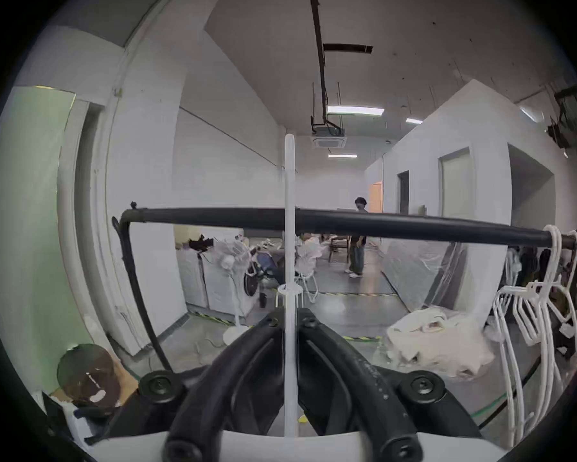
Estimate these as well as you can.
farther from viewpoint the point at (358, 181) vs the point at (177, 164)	The point at (358, 181)
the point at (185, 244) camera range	2.4 m
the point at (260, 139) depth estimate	5.7 m
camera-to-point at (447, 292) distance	1.6 m
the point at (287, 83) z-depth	4.4 m
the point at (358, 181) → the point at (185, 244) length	5.9 m
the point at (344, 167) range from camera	6.4 m
